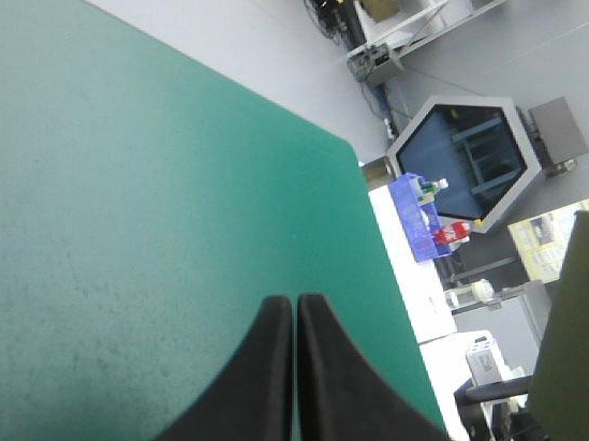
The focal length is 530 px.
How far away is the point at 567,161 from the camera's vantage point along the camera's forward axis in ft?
11.323

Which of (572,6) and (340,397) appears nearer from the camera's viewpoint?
(340,397)

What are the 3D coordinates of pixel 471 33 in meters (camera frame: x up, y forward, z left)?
(1.361, 3.832, -1.286)

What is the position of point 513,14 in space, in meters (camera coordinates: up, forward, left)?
(1.457, 3.722, -1.543)

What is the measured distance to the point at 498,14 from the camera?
3770mm

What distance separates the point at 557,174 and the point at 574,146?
20.2cm

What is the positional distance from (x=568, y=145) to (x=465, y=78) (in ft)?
2.775

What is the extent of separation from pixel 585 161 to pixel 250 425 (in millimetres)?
3841

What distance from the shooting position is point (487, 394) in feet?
4.035

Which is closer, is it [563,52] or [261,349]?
[261,349]

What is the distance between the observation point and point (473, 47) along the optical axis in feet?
12.522

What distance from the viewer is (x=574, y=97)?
3480mm

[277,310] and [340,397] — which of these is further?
[277,310]

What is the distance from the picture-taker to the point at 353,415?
2.88 inches

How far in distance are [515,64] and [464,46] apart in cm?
39.0

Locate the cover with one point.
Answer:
(113, 179)

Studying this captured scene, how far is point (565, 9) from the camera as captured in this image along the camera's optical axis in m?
3.566

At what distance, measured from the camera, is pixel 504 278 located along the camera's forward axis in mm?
3458
